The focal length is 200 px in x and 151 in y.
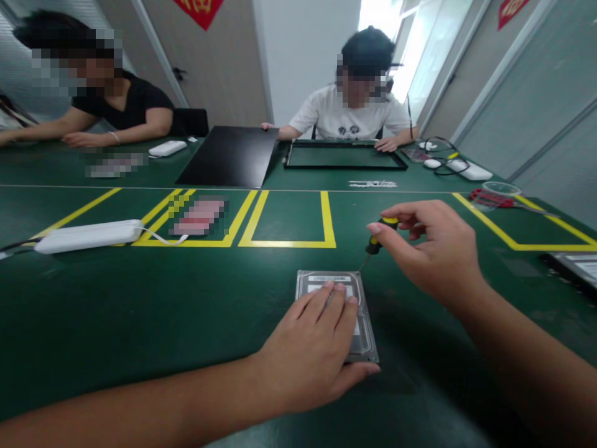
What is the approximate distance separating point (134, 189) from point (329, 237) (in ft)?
2.036

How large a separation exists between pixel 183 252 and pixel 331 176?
0.513 m

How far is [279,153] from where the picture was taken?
890 mm

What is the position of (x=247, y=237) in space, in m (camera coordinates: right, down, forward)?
(-0.108, 0.038, 0.422)

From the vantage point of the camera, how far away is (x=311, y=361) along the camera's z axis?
188 millimetres

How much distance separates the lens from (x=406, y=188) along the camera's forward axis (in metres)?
0.579

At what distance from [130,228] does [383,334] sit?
1.699 ft

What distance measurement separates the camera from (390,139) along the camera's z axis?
80.3cm

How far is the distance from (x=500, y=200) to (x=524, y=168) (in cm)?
211.2

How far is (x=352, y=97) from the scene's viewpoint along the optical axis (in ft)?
2.617

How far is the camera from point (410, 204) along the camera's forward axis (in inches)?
7.07

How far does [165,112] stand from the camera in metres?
1.036

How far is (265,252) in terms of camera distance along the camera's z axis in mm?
391

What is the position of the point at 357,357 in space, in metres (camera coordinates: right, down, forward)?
(0.068, 0.203, 0.216)

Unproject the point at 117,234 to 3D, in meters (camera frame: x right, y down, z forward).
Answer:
(-0.351, 0.028, 0.405)

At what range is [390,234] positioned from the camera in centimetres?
18.9
